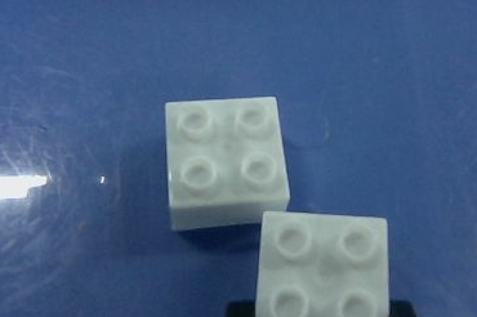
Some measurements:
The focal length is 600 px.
Is the width of the block at (224, 143) above 60 millimeters?
=> no
From the camera, how far is the block at (224, 143)? (Unit: mm) Roughly is fine. Reply in plain English.
=> Roughly 165 millimeters.
